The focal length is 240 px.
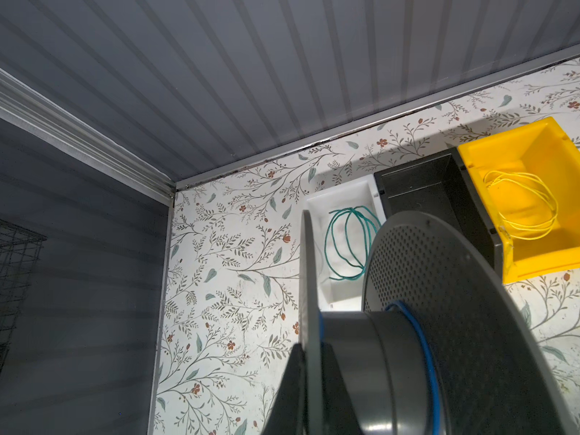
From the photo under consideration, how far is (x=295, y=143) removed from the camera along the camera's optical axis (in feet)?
1.809

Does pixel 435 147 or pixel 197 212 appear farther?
pixel 197 212

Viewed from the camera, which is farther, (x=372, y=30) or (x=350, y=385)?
(x=372, y=30)

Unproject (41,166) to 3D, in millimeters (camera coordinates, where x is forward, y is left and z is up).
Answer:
(444, 410, 80)

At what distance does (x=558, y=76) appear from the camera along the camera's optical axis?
37.9 cm

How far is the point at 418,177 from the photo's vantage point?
37.3cm

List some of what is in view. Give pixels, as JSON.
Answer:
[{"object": "spool", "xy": [451, 301]}]

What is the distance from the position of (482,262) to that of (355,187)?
0.971ft

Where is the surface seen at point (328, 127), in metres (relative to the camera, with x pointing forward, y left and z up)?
(0.545, -0.090, 0.190)

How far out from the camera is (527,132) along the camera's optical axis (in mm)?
304

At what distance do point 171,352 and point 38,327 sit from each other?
193 mm

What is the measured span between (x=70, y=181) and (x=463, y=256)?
609mm

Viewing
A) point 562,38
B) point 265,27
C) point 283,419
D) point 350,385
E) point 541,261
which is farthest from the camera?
point 562,38

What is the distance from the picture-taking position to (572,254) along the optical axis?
0.270 meters

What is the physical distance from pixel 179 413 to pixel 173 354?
90mm

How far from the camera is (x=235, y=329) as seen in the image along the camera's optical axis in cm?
45.3

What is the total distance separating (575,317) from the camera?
0.280 metres

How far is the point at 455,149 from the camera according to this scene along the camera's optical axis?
0.330 meters
